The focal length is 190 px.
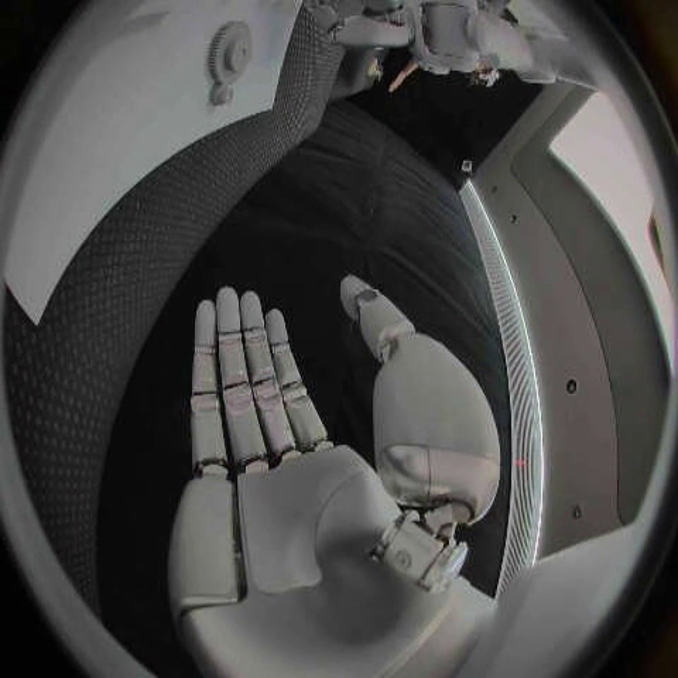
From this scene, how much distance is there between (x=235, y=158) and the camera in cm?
22.9

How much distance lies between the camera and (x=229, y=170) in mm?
230

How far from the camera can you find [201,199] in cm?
19.9

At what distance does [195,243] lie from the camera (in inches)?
9.07

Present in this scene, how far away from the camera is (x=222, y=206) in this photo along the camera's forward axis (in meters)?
0.26

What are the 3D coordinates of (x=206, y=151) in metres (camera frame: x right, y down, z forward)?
(-0.158, -0.186, 0.162)

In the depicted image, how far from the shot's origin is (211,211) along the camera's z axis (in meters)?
0.24

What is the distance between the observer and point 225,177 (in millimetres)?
229

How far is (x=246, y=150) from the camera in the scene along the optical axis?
0.809 ft

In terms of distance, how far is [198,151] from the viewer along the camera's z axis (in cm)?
14.9
